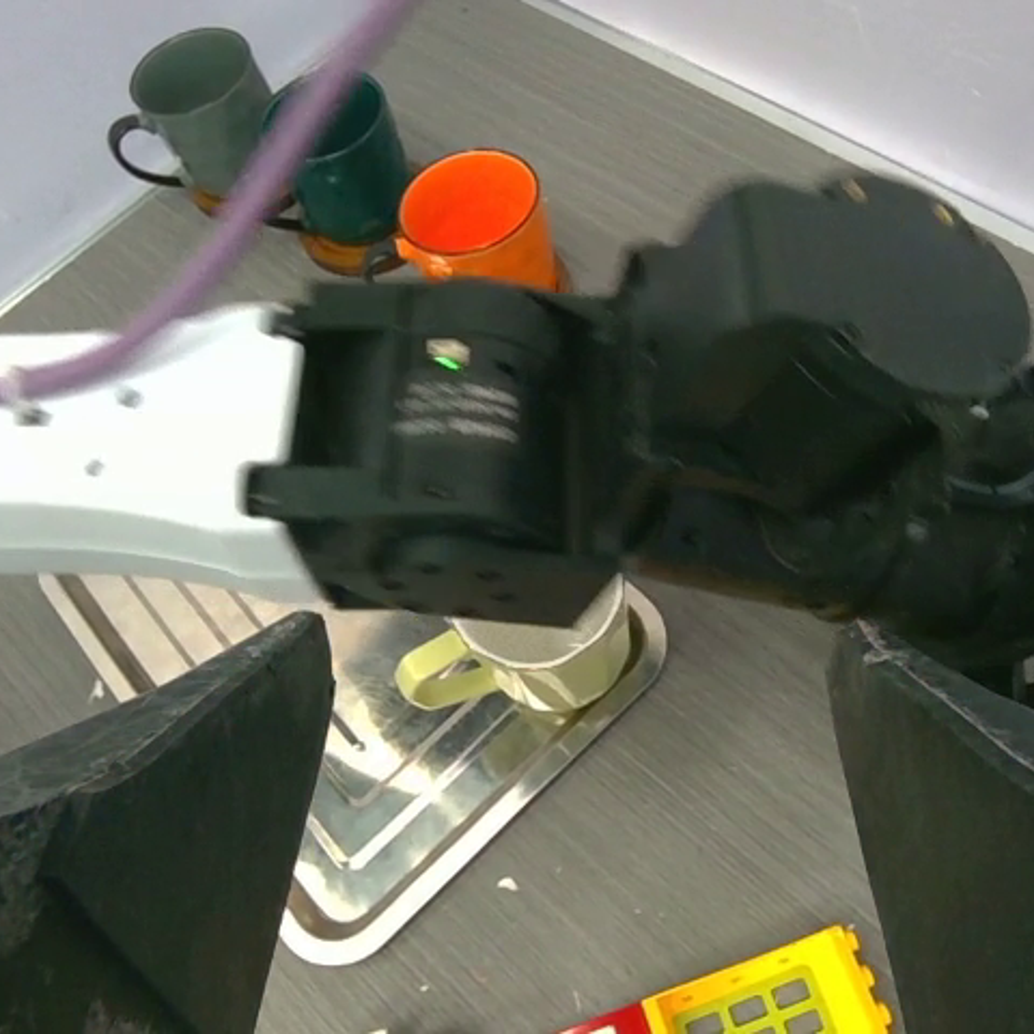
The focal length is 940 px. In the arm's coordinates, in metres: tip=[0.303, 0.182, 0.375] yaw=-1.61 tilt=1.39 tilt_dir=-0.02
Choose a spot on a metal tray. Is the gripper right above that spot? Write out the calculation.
Metal tray: at (434, 774)
Spot straight below the gripper: (663, 917)
Offset right in the picture: about -0.122 m
Offset up in the picture: about 0.075 m
Picture right, in the arm's axes = (cos(yaw), sin(yaw)) = (cos(-1.61), sin(-1.61)) = (-0.039, -0.999)
Picture up, in the arm's axes = (-sin(yaw), cos(yaw)) = (0.999, -0.039)
Move = offset right * picture right + offset up * picture up = -0.122 * (-0.039, -0.999) + 0.075 * (0.999, -0.039) = (0.080, 0.119) m
Target = tip + move = (0.303, 0.182) + (0.080, 0.119) = (0.383, 0.301) m
Distance to move = sqrt(0.080^2 + 0.119^2) = 0.143 m
Lined up (within 0.02 m)? 0.143 >= 0.02, so no
